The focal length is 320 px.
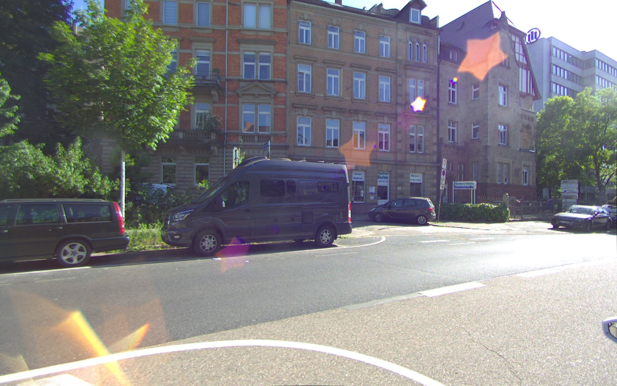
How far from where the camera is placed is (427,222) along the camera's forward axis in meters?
20.3

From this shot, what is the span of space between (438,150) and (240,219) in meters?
23.7

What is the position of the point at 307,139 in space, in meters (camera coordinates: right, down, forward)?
(-0.29, -4.53, 26.67)

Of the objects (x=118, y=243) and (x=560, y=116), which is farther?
(x=560, y=116)

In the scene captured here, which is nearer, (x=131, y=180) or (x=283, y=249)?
(x=283, y=249)

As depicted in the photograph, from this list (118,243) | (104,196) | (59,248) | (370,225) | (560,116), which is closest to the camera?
(59,248)

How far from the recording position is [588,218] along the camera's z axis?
756 inches

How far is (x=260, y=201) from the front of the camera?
362 inches

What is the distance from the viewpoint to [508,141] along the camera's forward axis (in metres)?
30.4

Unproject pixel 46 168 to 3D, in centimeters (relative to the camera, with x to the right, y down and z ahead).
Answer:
(-944, -91, 1128)

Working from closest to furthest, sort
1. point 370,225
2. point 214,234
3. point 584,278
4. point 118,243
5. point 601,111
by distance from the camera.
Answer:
point 584,278
point 118,243
point 214,234
point 370,225
point 601,111

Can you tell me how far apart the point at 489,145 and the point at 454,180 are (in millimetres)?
4421

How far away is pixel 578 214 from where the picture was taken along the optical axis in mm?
18951

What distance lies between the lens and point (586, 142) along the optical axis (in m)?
37.8

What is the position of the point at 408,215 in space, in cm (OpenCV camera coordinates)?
(611, 122, 1975)

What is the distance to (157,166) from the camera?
22965 millimetres

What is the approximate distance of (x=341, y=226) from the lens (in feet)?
34.7

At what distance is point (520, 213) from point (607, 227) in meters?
8.24

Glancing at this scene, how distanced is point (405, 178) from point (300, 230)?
19.0 m

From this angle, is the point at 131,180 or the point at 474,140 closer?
the point at 131,180

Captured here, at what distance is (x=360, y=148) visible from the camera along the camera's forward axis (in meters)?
25.9

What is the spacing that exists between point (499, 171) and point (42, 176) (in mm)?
33102

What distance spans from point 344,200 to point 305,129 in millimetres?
17338
